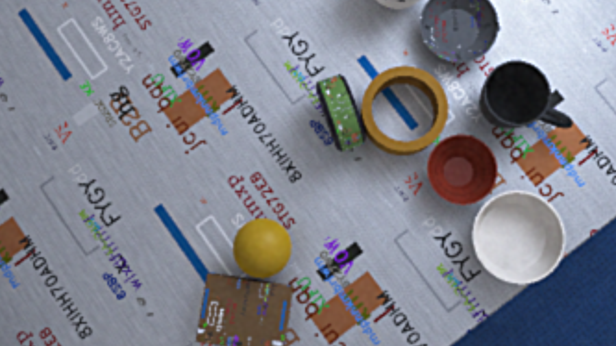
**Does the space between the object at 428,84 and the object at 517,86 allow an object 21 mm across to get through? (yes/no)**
yes

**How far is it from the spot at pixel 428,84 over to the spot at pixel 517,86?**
120 mm

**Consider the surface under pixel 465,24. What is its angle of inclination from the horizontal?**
1°

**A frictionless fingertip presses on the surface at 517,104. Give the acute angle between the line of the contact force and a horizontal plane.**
89°

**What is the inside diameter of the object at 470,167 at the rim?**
77 mm

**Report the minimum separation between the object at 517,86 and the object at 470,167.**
26 mm

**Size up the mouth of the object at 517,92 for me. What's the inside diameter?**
70 mm

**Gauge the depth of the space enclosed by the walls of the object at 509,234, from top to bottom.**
35 mm

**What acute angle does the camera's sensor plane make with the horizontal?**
5°

